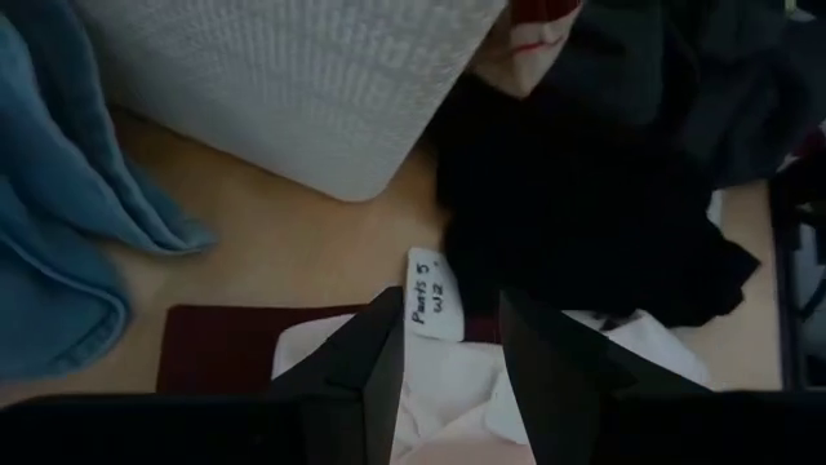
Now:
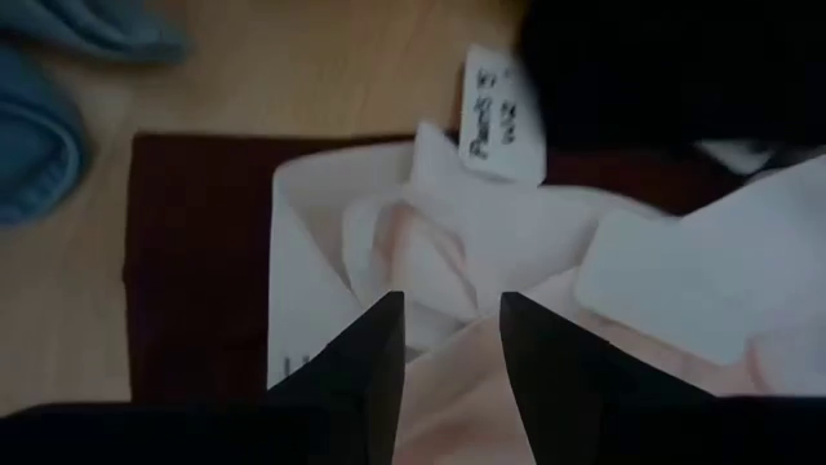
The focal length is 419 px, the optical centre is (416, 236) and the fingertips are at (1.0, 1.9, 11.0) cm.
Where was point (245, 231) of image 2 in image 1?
[247, 380]
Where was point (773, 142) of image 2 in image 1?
[605, 314]
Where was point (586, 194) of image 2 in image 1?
[490, 348]
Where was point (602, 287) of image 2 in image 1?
[504, 414]
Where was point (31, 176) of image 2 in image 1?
[85, 338]
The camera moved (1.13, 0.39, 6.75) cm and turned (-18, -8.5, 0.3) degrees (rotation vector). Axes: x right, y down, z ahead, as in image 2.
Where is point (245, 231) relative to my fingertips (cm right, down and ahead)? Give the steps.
Same point in image 1: (247, 380)
Lens distortion: small
With the camera's turn undone = (247, 380) rotated by (18, 8.5, -0.3) degrees = (323, 240)
Shift in x = 323 − 245 = 78 px
Pixels from centre = 323 − 416 = -93 px
Depth = (focal length × move right − pixels from centre × move ahead) / shift = (419 × 1.13 − (-93) × 6.75) / 78 = (473.47 − (-627.75)) / 78 = 1101.22 / 78 = 14.1 cm
Right of the camera = (x − centre x) × depth / focal length = (245 − 416) × 14.1 / 419 = -5.8 cm
Down from the camera = (y − centre y) × depth / focal length = (231 − 236) × 14.1 / 419 = -0.2 cm
Offset = (right, down, depth) − fingertips = (-5.8, -0.2, 14.1) − (1.0, 1.9, 11.0) = (-6.8, -2.1, 3.1) cm
Would closing now pinch that exact spot? no
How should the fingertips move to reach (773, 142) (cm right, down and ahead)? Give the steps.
Same point in image 1: (605, 314)
Lens distortion: small
With the camera's turn undone = (605, 314) rotated by (18, 8.5, -0.3) degrees = (684, 181)
Shift in x = 684 − 773 = -89 px
Pixels from centre = 684 − 416 = 268 px
Depth = (focal length × move right − pixels from centre × move ahead) / shift = (419 × 1.13 − 268 × 6.75) / (-89) = (473.47 − 1809) / (-89) = -1335.53 / (-89) = 15.0 cm
Right of the camera ≈ 13.0 cm
Down from the camera ≈ -3.4 cm
Offset = (right, down, depth) − fingertips = (13.0, -3.4, 15.0) − (1.0, 1.9, 11.0) = (12.0, -5.3, 4.0) cm
Would closing now pinch that exact spot? no
